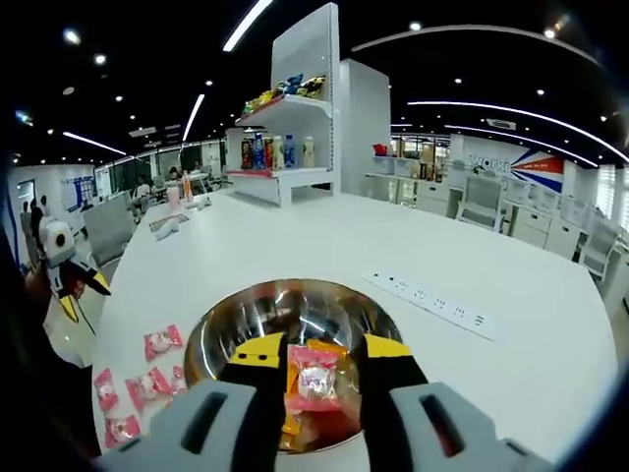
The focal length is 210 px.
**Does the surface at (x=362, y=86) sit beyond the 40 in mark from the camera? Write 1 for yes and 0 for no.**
1

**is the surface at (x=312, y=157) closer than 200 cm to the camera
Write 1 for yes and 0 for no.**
1

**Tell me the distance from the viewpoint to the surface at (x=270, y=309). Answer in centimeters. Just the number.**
22.2

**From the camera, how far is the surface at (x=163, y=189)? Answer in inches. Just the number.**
194.1

